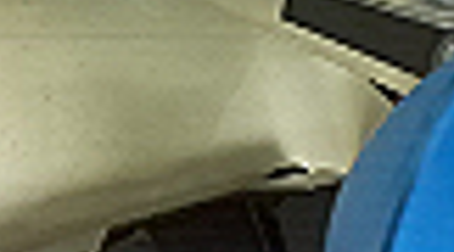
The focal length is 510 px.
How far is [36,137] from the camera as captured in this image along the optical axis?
0.872 meters

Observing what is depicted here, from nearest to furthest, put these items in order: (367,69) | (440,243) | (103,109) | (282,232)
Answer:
(440,243) → (367,69) → (282,232) → (103,109)

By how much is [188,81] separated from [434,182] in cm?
87.6

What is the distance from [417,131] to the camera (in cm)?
12.5

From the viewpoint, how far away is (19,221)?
0.844m

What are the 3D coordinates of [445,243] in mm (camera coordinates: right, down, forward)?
(78, 42, 183)

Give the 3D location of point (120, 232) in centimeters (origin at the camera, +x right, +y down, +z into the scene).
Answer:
(-14.1, 14.1, 69.2)

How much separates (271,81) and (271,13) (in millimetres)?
746

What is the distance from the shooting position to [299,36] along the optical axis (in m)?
0.382

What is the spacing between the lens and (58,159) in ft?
2.902

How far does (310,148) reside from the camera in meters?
1.174

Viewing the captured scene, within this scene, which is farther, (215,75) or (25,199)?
(215,75)

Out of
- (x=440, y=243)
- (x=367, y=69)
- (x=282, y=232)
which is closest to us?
(x=440, y=243)

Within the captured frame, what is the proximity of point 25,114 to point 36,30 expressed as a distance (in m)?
0.151

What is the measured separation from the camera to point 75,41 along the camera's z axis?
926mm

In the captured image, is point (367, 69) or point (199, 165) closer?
point (367, 69)

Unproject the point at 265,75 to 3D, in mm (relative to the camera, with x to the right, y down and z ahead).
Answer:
(89, -115, 1142)

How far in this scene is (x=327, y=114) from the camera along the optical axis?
1.223 meters

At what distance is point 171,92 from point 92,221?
284mm

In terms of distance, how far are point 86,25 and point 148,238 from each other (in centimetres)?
45.8

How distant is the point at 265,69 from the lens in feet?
3.755

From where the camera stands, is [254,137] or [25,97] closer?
[25,97]

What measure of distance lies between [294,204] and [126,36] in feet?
1.518
